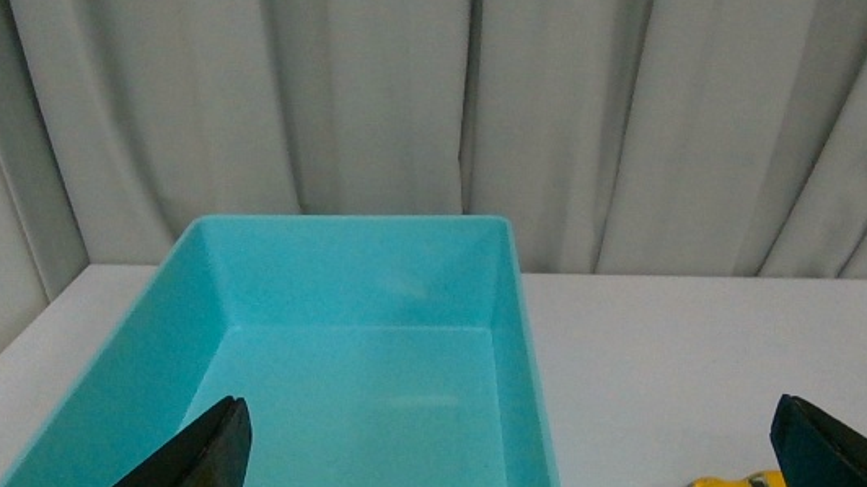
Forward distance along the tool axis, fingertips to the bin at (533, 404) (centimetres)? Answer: 16.3 cm
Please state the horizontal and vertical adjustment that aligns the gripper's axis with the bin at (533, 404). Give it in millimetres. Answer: 36 mm to the right; 148 mm down
